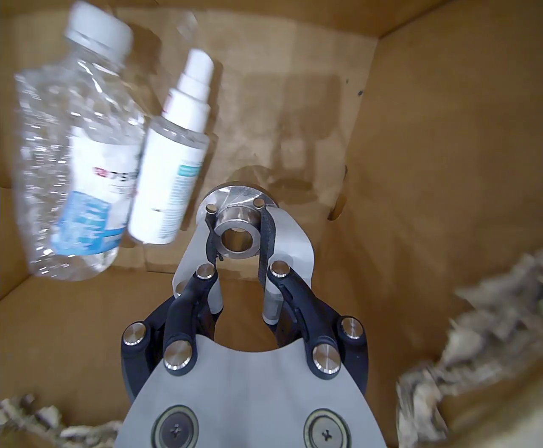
Find the distance between the white spray bottle near (169, 169) and the camera. Answer in cm. Return JSON.

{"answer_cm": 15.1}

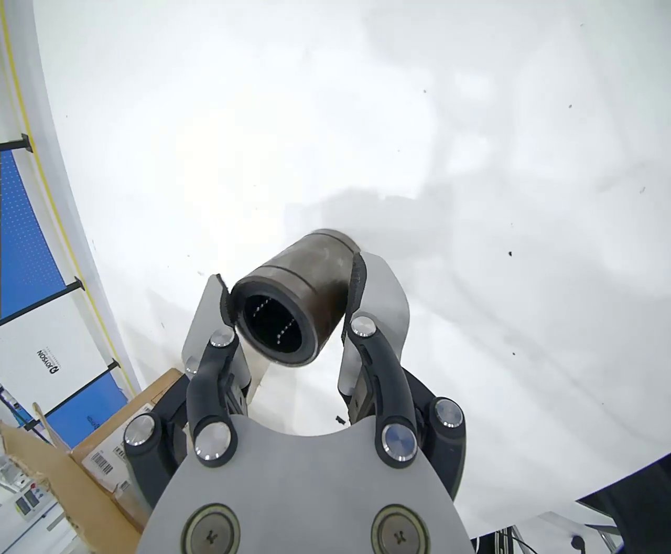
Find the distance between the spot at (117, 357) and the camera. Answer in cm. Return JSON.

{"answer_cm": 328.0}

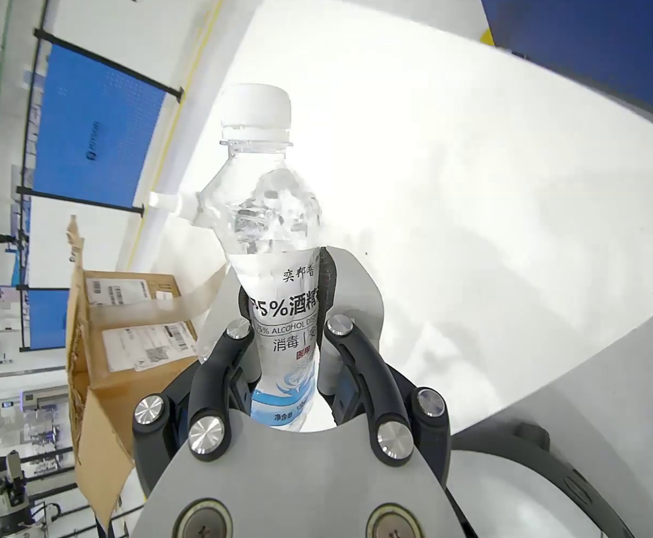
Find the distance between the spot at (190, 276) and the camera. Answer in cm. Return JSON.

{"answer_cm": 48.8}

